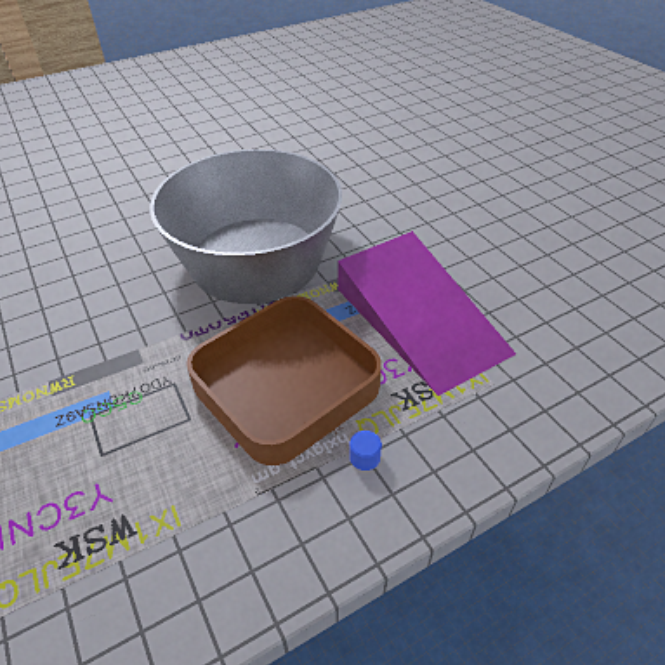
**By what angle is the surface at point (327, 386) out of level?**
Approx. 0°

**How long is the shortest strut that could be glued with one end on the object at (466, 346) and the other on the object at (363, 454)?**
Approx. 0.082 m

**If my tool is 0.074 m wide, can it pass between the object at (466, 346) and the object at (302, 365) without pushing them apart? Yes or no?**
No

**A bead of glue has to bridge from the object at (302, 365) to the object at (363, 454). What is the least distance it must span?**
Approx. 0.025 m

